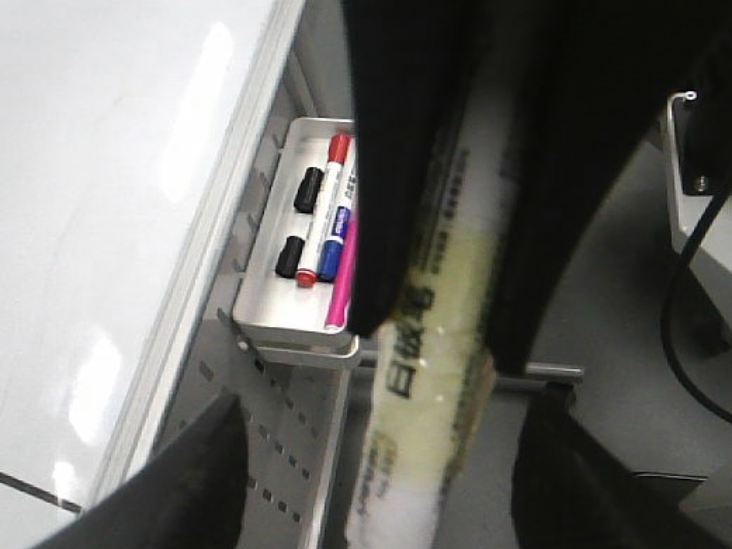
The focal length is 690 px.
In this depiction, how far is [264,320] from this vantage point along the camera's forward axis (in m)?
0.507

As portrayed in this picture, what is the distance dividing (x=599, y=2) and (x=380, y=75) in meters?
0.031

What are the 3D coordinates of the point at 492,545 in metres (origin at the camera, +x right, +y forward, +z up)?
(0.191, 1.065, -0.409)

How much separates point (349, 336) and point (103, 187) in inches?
8.31

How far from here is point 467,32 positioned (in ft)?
0.325

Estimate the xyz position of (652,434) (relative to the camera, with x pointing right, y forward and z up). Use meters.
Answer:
(0.471, 1.145, -0.262)

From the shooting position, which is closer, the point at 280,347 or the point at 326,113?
the point at 280,347

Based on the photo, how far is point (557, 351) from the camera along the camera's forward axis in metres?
1.248

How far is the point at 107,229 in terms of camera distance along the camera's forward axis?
334 millimetres

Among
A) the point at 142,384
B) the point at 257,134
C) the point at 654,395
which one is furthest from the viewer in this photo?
the point at 654,395

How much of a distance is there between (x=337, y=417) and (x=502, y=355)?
65.6 cm

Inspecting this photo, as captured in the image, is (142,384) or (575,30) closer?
(575,30)

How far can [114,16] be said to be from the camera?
14.88 inches

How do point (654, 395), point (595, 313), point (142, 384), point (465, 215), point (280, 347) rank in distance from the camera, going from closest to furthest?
point (465, 215)
point (142, 384)
point (280, 347)
point (654, 395)
point (595, 313)

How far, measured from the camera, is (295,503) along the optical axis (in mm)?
670

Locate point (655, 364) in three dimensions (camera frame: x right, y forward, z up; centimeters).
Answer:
(50.2, 120.3, -15.6)

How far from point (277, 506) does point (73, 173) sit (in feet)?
1.264

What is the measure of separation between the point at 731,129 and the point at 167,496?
408mm

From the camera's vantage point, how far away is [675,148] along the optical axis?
1.473 feet

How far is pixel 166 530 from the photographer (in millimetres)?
75

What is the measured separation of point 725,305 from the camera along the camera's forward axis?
1.519ft

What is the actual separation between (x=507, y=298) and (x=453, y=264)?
1.0cm
